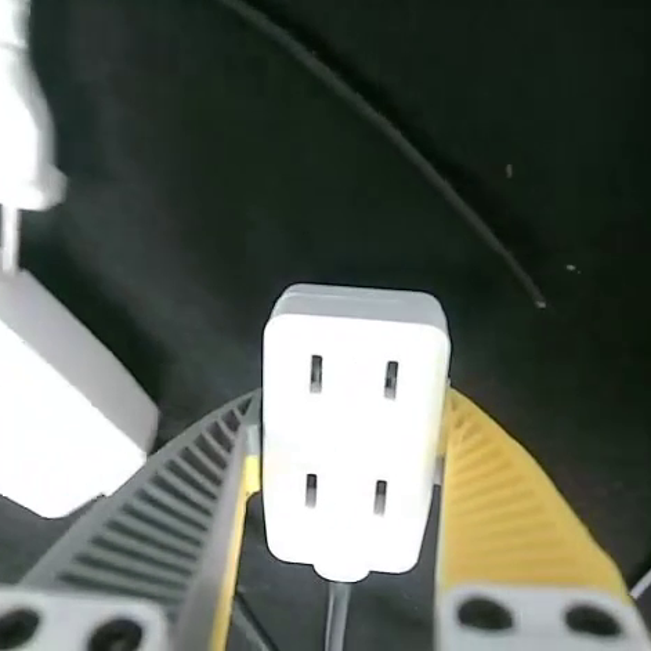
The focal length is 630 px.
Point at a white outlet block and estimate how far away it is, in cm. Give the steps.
Pixel: (354, 357)
Edge pixels: (265, 429), (437, 440)
Apparent size = sqrt((437 - 265)^2 + (440 - 429)^2) = 172 px
Real size: about 3.1 cm
Distance = focal length * real size / apparent size = 630 * 3.1 / 172 = 11.4 cm
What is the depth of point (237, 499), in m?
0.10
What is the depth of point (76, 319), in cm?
12.1
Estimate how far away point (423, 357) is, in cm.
10.5
